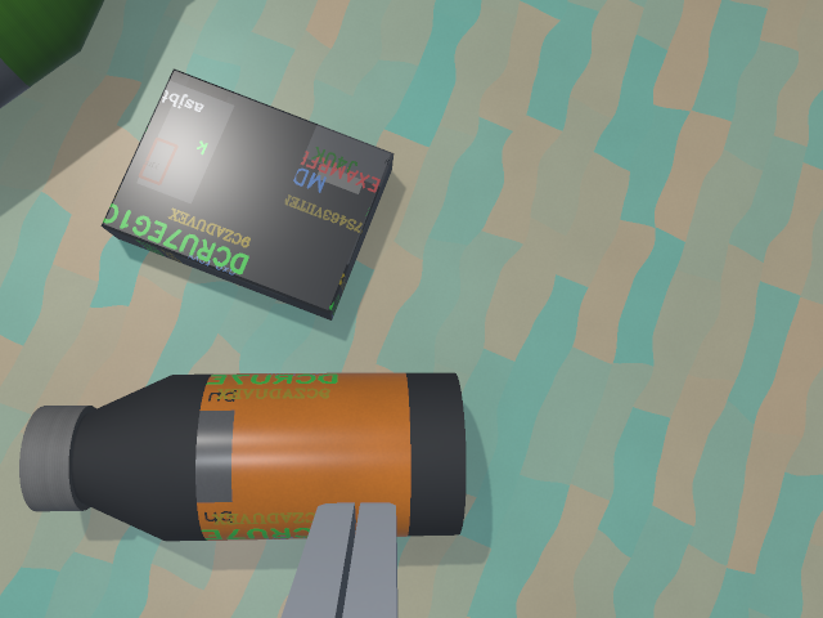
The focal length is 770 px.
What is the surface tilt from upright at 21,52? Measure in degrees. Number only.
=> 11
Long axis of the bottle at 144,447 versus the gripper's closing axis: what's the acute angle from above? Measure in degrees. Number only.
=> 0
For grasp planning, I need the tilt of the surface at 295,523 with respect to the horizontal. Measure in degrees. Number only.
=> 49
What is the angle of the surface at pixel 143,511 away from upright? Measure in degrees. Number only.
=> 45
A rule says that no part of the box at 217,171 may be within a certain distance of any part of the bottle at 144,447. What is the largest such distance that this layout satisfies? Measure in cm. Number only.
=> 2
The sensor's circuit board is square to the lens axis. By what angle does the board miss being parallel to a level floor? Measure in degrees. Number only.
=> 9
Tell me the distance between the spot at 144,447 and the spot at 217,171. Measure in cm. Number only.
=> 9
